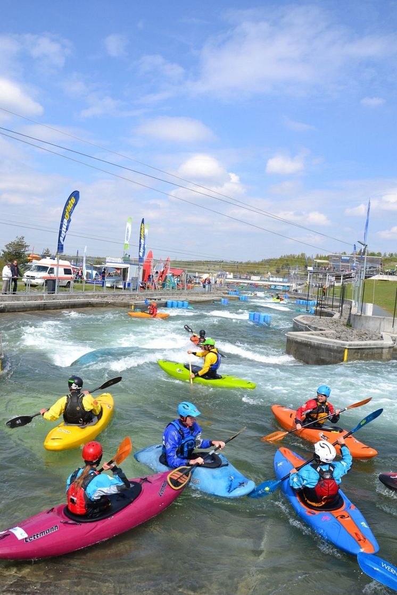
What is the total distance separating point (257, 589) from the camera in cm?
408

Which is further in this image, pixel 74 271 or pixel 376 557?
pixel 74 271

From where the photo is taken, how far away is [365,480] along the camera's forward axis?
6453 millimetres

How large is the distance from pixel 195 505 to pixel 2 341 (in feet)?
36.3

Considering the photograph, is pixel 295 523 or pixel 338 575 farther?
pixel 295 523

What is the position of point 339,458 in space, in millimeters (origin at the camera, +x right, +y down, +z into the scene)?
(2373, 2709, 7191)

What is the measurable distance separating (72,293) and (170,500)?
66.9ft

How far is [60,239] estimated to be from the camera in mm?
22359

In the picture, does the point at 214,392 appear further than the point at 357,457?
Yes

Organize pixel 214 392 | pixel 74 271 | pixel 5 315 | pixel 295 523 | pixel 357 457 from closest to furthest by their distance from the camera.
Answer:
pixel 295 523, pixel 357 457, pixel 214 392, pixel 5 315, pixel 74 271

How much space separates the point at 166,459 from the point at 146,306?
71.2 ft

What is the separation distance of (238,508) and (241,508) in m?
0.04

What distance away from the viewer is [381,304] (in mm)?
28109

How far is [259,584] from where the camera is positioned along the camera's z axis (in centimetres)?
416

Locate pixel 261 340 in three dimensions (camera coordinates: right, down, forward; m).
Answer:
(2.85, 1.94, 19.47)

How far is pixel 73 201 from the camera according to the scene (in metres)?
22.7

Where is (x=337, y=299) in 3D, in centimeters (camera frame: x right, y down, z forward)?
(1258, 19, 3872)

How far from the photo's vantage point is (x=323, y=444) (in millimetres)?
5023

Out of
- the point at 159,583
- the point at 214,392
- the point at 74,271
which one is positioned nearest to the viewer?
the point at 159,583

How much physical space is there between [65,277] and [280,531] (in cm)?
2396

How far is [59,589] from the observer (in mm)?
3818

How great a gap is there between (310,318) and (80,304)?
12.4 metres

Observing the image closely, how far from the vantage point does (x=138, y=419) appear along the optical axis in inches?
329
